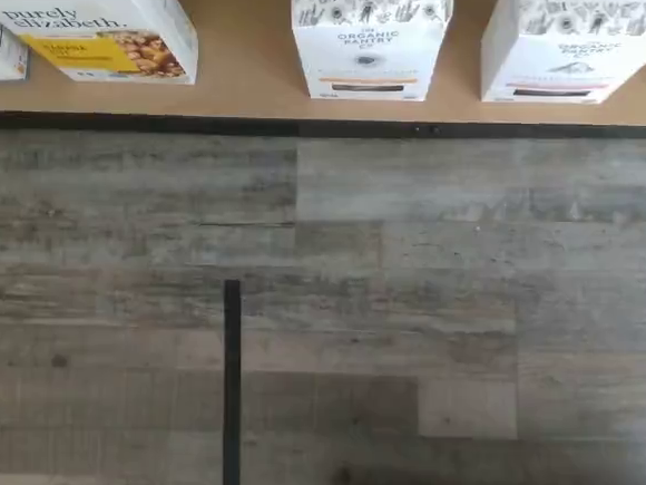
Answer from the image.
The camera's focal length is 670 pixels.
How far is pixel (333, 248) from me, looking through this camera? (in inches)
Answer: 30.0 in
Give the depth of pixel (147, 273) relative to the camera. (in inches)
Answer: 30.5 in
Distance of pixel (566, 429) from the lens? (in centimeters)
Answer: 72.1 cm
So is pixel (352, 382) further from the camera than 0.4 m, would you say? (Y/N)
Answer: Y
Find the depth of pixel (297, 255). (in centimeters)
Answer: 76.4 cm
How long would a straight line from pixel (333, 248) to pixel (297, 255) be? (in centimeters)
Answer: 4.2 cm
